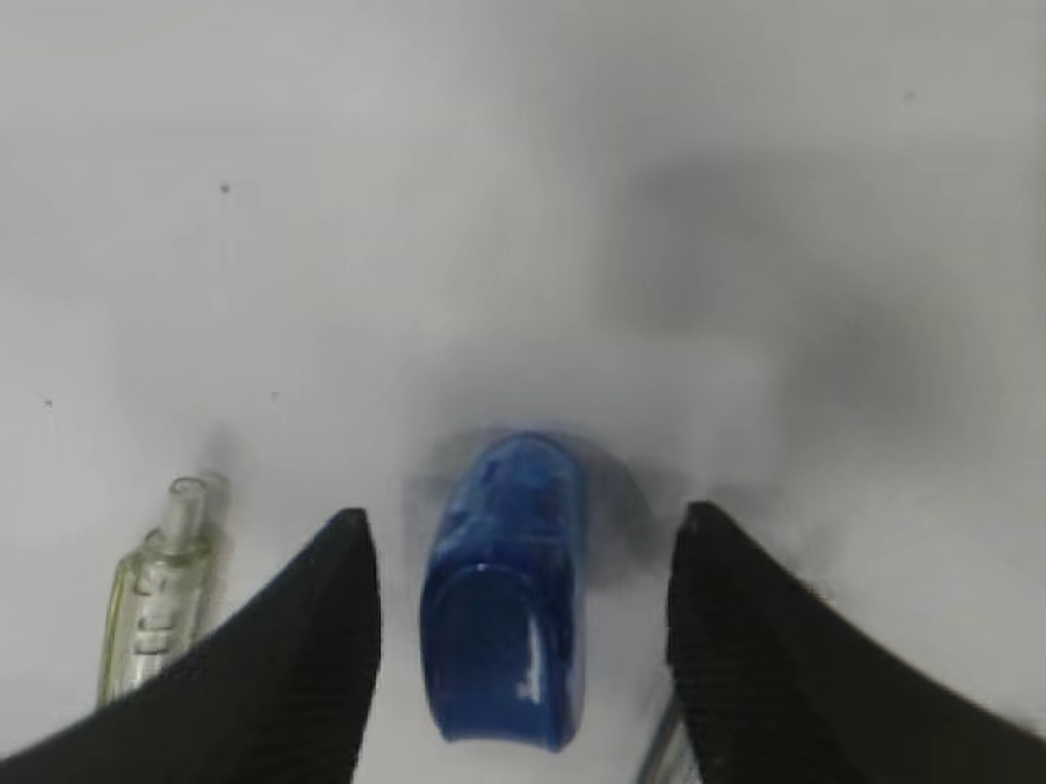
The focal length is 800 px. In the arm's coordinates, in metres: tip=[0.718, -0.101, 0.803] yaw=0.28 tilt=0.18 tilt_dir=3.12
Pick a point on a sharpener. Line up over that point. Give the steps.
Sharpener: at (504, 588)
Spot straight below the gripper: (519, 529)
Error right in the image ≈ 0.002 m
Error up in the image ≈ 0.009 m (measured in the arm's xy plane; from this camera angle, the point appears below the landing spot)
Image right, in the arm's axes = (cos(yaw), sin(yaw)) = (cos(0.28), sin(0.28)) = (0.961, 0.276)
Image up, in the arm's axes = (-sin(yaw), cos(yaw)) = (-0.276, 0.961)
Move = error right · image right + error up · image up = 0.002 · (0.961, 0.276) + 0.009 · (-0.276, 0.961) = (-0.001, 0.009) m
Goal = tip + move = (0.718, -0.101) + (-0.001, 0.009) = (0.717, -0.092) m
Distance to move = √((-0.001)² + 0.009²) = 0.009 m
Lined up before moving (within 0.02 m)? 0.009 < 0.02, so yes
